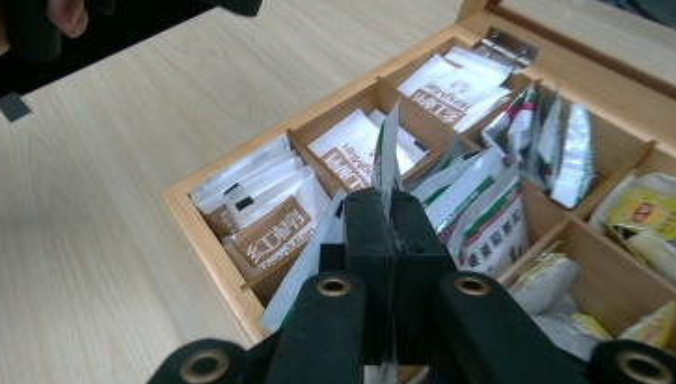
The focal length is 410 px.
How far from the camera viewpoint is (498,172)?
200mm

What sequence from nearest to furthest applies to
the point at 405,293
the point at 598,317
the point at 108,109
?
the point at 405,293
the point at 598,317
the point at 108,109

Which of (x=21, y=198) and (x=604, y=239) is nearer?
(x=604, y=239)

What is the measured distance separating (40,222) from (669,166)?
0.417m

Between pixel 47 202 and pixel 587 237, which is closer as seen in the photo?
pixel 587 237

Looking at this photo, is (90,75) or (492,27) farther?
(90,75)

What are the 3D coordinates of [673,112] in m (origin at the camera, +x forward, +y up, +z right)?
(0.207, 0.041, 0.174)

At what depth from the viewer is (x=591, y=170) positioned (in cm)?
20.3

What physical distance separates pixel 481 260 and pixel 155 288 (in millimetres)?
208

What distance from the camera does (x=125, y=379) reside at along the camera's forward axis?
236 millimetres

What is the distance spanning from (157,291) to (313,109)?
0.519 ft

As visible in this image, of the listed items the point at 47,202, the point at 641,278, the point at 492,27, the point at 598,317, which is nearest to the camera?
the point at 641,278

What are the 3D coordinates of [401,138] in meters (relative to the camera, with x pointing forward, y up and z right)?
(0.259, 0.034, 0.040)

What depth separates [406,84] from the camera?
10.75 inches

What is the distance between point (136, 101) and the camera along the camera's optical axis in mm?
391

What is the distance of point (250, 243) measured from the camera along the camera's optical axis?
22.5 centimetres

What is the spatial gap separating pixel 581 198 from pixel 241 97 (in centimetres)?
29.2

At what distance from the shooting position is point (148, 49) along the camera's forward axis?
1.452 feet

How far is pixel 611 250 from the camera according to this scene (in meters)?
0.177

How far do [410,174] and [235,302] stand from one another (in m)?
0.106

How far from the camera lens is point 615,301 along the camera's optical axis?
19.0cm

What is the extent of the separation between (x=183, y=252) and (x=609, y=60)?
293mm

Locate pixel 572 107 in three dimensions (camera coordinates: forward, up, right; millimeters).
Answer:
(215, 45, 126)
